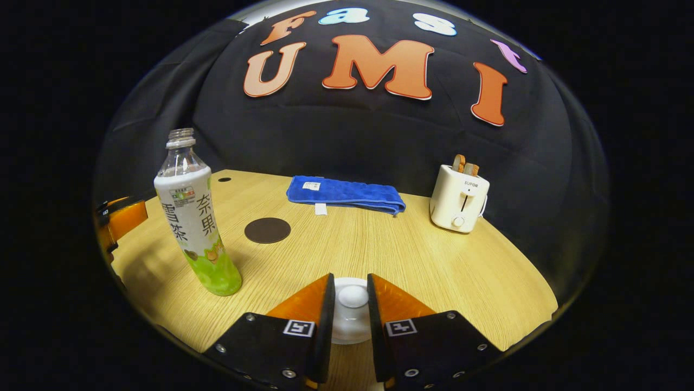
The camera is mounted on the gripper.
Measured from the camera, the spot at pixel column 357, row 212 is 43.8 centimeters away.
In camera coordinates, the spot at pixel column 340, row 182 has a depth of 56.0 centimeters.
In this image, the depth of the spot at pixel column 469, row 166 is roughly 39.7 centimeters.
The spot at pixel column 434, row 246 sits 32.0 centimeters from the camera.
